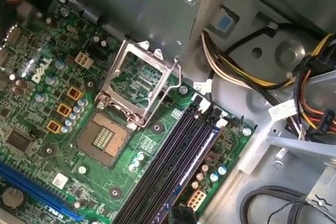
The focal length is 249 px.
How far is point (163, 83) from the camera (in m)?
0.209
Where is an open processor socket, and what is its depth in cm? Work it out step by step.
Position in the image: (104, 135)
Edges: (85, 128), (120, 150)
Size in pixels = sqrt((120 - 85)^2 + (150 - 128)^2) = 41 px
True size: about 3.9 cm
Distance from the camera = focal length * true size / size in pixels = 249 * 3.9 / 41 = 23.7 cm
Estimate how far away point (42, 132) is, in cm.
23.8
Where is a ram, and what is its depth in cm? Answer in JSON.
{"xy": [196, 163], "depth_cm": 21.0}
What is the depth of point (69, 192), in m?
0.242
